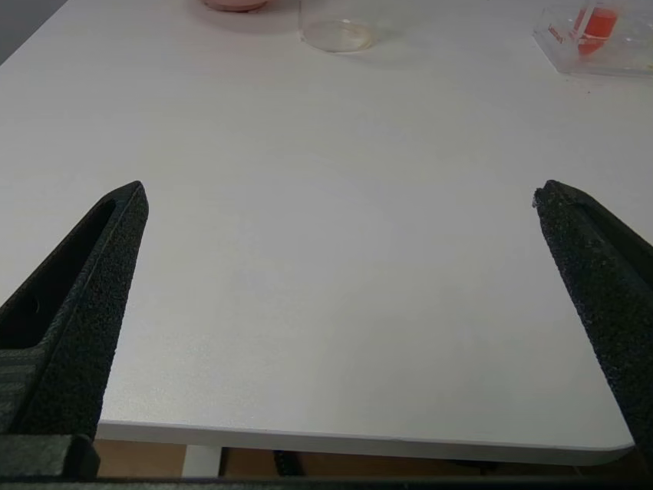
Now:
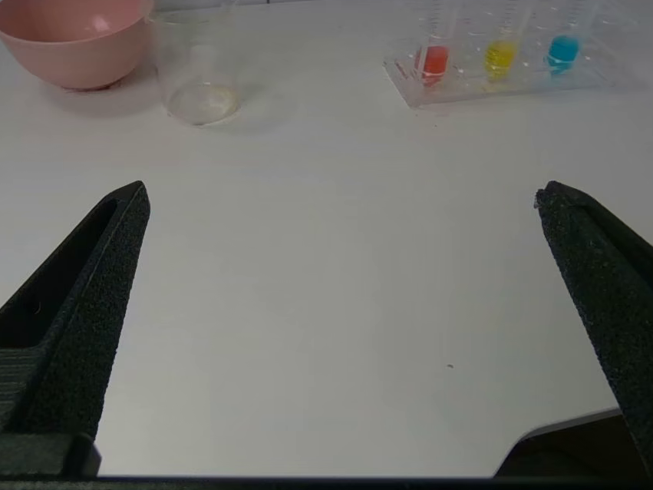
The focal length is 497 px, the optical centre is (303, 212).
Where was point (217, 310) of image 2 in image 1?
[326, 206]
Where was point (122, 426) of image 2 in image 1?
[209, 286]
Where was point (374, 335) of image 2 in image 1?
[500, 263]
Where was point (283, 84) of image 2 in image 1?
[423, 32]
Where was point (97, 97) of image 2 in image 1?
[235, 18]
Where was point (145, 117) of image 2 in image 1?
[279, 38]
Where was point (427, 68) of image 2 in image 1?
[588, 29]
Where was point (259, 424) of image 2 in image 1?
[357, 318]
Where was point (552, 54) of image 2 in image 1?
out of view
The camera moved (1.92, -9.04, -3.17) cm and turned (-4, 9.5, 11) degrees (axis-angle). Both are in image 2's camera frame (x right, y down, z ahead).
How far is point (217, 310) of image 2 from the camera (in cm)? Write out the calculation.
Match in image 1: (326, 206)
Lens distortion: small
With the camera's turn undone = (326, 206) rotated by (4, -9.5, -11) degrees = (239, 175)
Shift in y = 175 - 310 = -135 px
Pixels from centre = 175 - 212 = -37 px
Depth = (focal length × move down - pixels from centre × move ahead) / shift = (497 × (-9.04) - (-37) × (-3.17)) / (-135) = (-4492.88 - 117.29) / (-135) = -4610.17 / (-135) = 34.1 cm
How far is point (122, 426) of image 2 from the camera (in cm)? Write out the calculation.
Match in image 1: (209, 286)
Lens distortion: small
With the camera's turn undone = (209, 286) rotated by (4, -9.5, -11) degrees = (135, 279)
Shift in y = 279 - 426 = -147 px
Pixels from centre = 279 - 212 = 67 px
Depth = (focal length × move down - pixels from centre × move ahead) / shift = (497 × (-9.04) - 67 × (-3.17)) / (-147) = (-4492.88 - (-212.39)) / (-147) = -4280.49 / (-147) = 29.1 cm
